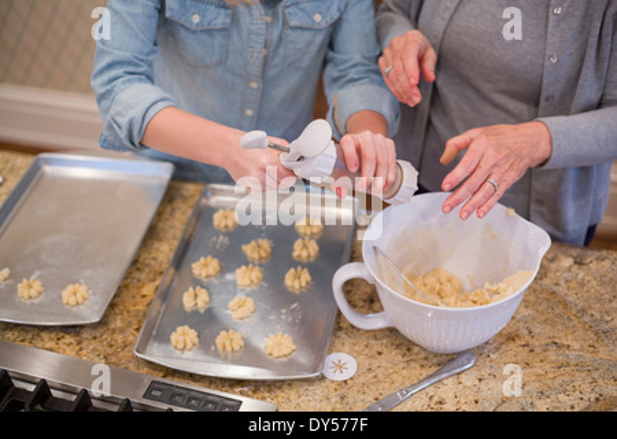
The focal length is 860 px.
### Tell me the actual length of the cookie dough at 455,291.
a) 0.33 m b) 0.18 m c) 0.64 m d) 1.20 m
b

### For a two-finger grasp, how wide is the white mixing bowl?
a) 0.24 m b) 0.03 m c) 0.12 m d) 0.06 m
a

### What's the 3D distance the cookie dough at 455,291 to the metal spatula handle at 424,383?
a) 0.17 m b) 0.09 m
a

